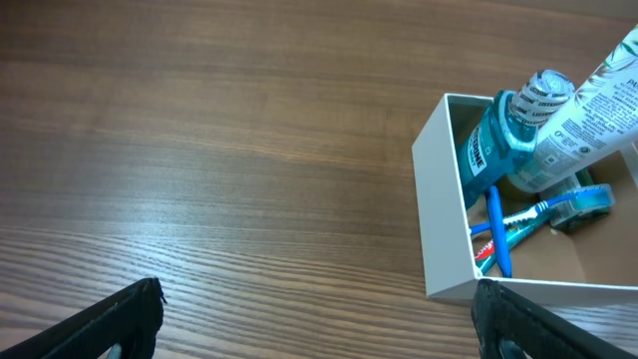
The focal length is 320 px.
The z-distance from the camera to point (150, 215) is 0.349m.
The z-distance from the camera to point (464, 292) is 0.292m.
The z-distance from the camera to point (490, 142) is 0.284m.
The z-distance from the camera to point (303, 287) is 0.328m.
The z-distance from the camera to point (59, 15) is 0.478m.
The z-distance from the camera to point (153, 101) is 0.419m.
